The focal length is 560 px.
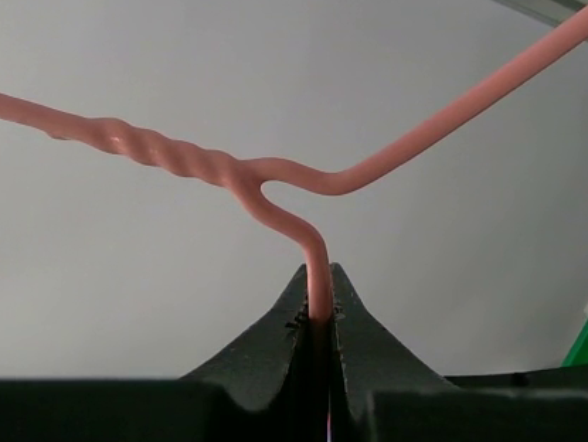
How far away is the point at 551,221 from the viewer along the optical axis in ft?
2.146

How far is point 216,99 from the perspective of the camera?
1.874 feet

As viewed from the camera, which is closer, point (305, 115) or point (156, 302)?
point (305, 115)

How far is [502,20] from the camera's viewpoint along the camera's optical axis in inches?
21.52

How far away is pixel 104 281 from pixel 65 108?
20.0cm

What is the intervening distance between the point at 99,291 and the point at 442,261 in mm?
402

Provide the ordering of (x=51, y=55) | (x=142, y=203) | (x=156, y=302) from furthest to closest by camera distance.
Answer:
(x=156, y=302) > (x=142, y=203) > (x=51, y=55)

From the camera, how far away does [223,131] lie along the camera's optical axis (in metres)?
0.586

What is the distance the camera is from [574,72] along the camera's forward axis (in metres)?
0.573

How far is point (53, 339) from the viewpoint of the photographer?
0.672m

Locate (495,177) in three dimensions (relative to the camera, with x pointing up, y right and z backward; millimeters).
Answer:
(50, 232, -623)

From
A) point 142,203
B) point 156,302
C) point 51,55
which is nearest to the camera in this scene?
point 51,55

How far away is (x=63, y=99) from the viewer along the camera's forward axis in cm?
56.0

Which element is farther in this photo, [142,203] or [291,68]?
[142,203]

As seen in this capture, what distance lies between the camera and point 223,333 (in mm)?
689

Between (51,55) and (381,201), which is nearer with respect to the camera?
(51,55)

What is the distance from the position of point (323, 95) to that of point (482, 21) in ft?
0.590

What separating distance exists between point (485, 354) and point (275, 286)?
0.989 ft

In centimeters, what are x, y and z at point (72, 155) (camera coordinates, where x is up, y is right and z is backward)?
(6.8, -22.7, -58.4)

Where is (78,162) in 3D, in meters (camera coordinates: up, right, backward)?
(0.062, -0.222, -0.588)

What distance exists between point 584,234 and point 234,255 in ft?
1.408

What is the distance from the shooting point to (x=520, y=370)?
2.457 ft

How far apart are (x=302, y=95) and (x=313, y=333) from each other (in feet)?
1.648
